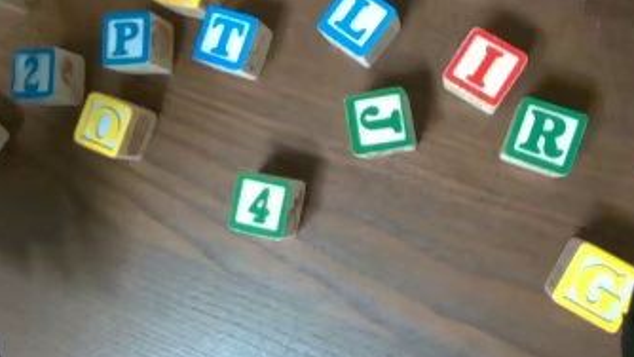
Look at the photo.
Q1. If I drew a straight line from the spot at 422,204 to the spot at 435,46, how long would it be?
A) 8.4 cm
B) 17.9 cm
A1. A)

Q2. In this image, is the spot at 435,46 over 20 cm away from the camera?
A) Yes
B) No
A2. A)

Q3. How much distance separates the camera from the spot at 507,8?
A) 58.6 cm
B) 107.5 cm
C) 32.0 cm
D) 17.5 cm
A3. C)

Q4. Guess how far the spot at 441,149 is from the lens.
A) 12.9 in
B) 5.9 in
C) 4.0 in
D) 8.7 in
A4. A)

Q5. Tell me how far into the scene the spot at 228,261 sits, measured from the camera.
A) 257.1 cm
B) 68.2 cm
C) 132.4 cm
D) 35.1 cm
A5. D)

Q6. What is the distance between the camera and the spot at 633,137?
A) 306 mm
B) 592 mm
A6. A)

